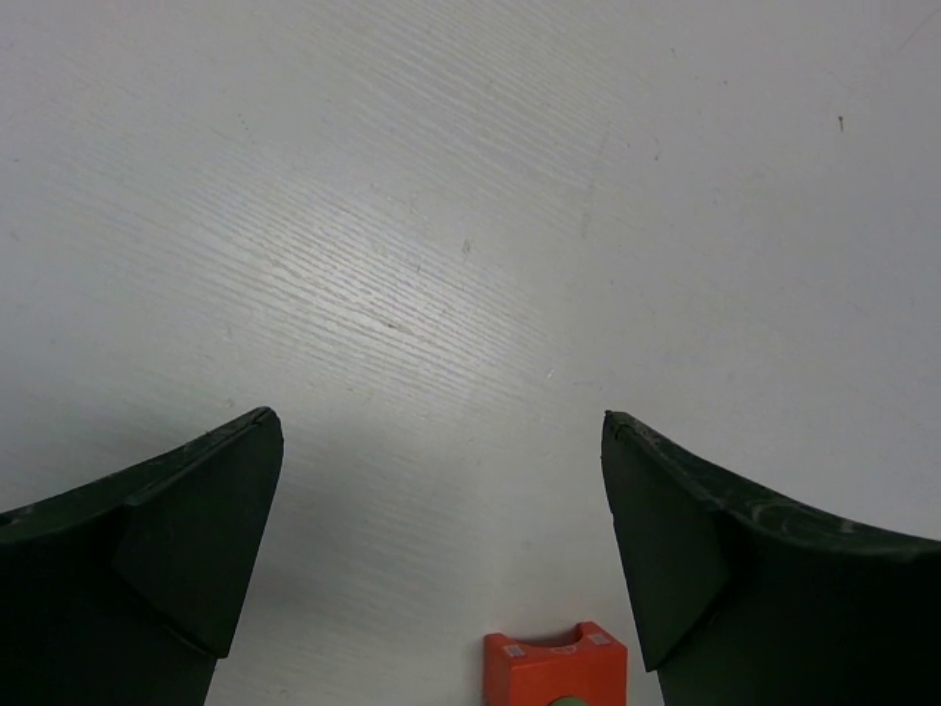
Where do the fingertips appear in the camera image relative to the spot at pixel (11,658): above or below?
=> above
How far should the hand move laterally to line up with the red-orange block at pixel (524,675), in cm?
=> right by 3.3 cm
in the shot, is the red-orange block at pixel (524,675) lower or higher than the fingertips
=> lower
